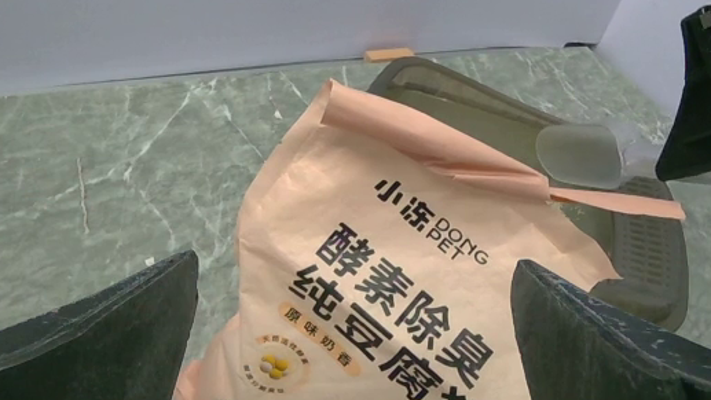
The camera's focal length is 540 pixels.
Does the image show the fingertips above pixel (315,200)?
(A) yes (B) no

(B)

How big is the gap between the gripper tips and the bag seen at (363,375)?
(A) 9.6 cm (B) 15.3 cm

(B)

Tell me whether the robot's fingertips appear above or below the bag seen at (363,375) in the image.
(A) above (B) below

(A)

